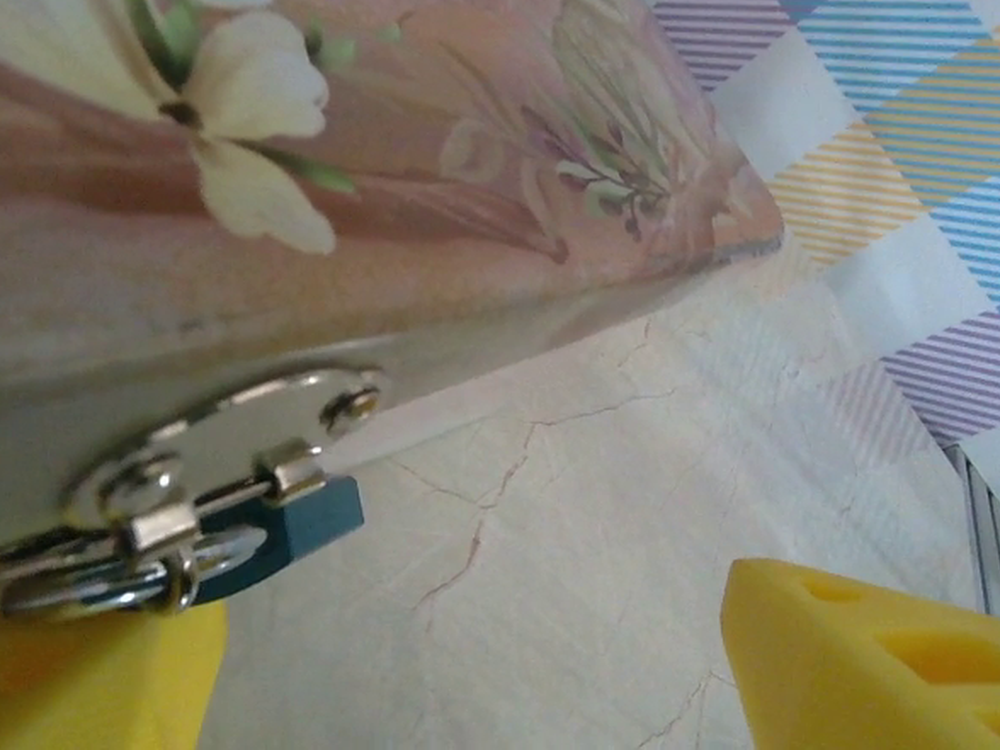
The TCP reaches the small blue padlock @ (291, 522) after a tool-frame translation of 2cm left, 2cm up and 1cm back.
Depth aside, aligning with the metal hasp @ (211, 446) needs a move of 2cm left and 4cm up.
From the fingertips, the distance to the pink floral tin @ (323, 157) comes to 6cm.
